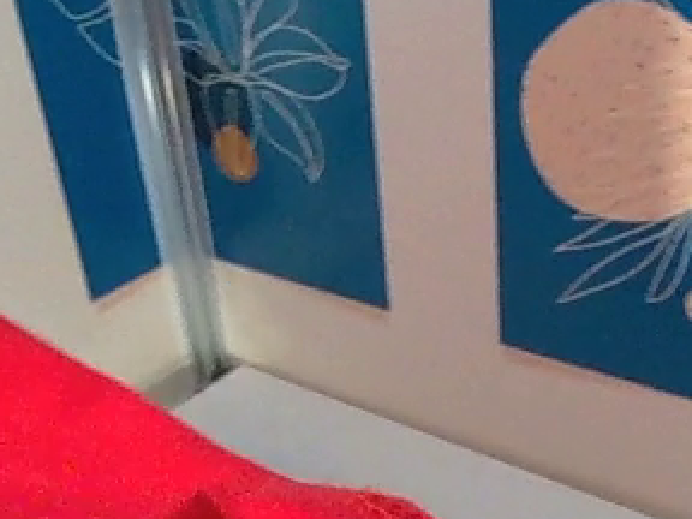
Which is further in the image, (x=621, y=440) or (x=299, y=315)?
(x=299, y=315)

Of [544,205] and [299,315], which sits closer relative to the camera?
[544,205]

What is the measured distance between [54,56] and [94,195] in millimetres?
145

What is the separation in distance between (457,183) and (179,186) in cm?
35.6

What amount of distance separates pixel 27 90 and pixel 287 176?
0.823ft

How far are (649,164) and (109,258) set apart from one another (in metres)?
0.577

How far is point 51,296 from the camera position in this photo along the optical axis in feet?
3.166

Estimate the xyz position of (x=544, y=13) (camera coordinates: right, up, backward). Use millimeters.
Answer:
(147, 182, -692)

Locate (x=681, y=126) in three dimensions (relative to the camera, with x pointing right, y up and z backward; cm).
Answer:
(23.9, 9.5, -65.6)

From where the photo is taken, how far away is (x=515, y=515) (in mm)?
825

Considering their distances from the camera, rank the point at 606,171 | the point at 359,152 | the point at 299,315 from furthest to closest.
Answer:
1. the point at 299,315
2. the point at 359,152
3. the point at 606,171

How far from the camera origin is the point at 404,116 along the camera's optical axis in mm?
815

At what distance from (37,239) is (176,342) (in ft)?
0.760

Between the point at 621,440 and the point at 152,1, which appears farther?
the point at 152,1

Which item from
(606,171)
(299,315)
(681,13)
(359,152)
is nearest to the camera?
(681,13)

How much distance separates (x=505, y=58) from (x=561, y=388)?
0.957 ft

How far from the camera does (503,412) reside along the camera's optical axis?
876 millimetres

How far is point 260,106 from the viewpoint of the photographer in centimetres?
92.8

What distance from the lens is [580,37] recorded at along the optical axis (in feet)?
2.232

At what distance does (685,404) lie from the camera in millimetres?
743

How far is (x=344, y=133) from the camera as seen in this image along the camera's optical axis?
869 mm

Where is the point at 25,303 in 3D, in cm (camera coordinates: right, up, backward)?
(-31.0, -4.4, -94.2)

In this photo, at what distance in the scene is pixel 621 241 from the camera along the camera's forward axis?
2.376 ft
